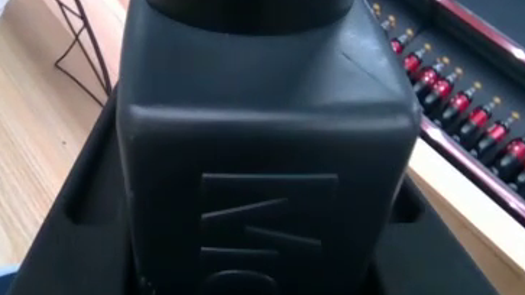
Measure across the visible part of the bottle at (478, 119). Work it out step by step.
Physical span ≈ 23.4 cm
Endpoints: (460, 142), (498, 96)
Span in pixels = √((498 - 460)² + (142 - 96)²) = 60 px
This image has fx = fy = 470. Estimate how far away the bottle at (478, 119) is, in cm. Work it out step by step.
Distance from the camera = focal length × physical span / span in pixels = 470 × 23.4 / 60 = 183.3 cm
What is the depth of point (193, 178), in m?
0.059
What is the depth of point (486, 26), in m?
1.824
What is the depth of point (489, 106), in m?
1.800
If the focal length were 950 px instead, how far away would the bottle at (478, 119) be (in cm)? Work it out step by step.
Distance from the camera = focal length × physical span / span in pixels = 950 × 23.4 / 60 = 370.5 cm
